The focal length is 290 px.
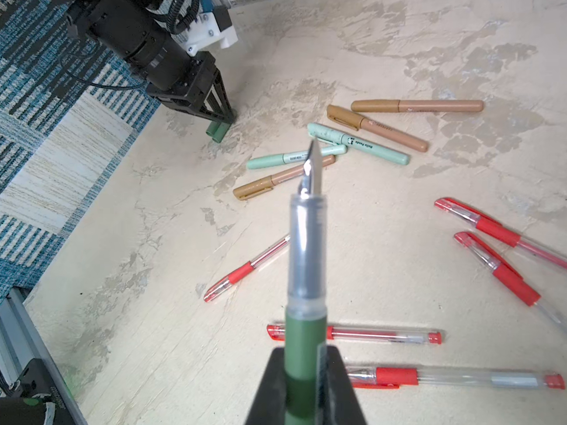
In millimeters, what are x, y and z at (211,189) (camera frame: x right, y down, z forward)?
(-100, -32, 430)

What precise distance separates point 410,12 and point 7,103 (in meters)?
0.67

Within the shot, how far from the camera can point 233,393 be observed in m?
0.28

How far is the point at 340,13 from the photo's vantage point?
0.46 metres

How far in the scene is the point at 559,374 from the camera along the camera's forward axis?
0.568 feet

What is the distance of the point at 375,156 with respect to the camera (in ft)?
1.02

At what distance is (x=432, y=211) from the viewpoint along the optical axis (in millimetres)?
257

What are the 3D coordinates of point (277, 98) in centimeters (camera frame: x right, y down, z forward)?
(-0.8, -16.2, 44.6)

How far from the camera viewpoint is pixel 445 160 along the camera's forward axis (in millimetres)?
270

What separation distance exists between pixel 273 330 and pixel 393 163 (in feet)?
0.64

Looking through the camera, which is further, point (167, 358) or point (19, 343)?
point (19, 343)

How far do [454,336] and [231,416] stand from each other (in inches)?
7.90

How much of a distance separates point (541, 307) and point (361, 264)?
0.432 ft

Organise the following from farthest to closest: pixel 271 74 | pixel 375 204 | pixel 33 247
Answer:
pixel 33 247
pixel 271 74
pixel 375 204

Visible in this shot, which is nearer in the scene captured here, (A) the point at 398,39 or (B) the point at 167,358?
(B) the point at 167,358

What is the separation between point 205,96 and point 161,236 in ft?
0.64

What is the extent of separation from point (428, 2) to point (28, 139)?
69.3cm

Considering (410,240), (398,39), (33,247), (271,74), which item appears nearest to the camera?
(410,240)

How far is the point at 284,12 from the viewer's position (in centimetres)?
55.7

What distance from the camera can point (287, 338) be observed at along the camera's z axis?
83mm

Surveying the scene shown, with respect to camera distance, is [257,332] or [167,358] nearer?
[257,332]

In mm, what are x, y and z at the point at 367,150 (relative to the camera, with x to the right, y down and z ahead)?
(92, -63, 312)

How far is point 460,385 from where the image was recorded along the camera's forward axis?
19.8 cm
